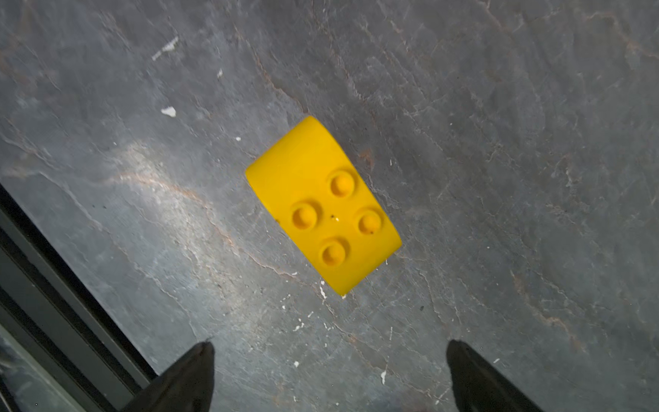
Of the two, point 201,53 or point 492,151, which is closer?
point 201,53

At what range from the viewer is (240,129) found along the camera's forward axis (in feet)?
0.72

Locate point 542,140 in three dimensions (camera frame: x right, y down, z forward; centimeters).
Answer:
(23.3, -6.7, 27.5)

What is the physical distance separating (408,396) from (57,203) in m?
0.39

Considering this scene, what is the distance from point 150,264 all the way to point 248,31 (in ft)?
0.67

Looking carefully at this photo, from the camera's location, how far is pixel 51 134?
19.8 cm

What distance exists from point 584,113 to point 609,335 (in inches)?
11.38

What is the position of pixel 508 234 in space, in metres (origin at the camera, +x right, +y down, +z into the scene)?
(0.204, 0.031, 0.286)

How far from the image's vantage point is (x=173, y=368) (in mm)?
76

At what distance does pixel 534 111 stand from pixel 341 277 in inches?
11.79

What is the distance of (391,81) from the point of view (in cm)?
23.7

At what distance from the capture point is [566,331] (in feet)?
1.07

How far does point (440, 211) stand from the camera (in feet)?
0.88

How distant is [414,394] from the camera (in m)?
0.30

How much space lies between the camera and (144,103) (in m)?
0.21

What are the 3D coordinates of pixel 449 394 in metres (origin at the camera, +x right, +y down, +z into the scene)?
(0.149, 0.218, 0.308)

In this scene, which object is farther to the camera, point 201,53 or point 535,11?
point 535,11

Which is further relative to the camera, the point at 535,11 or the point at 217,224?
the point at 535,11

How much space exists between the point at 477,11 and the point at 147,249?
364mm

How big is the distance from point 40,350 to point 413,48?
41.1 cm

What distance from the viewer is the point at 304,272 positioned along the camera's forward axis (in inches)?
9.88
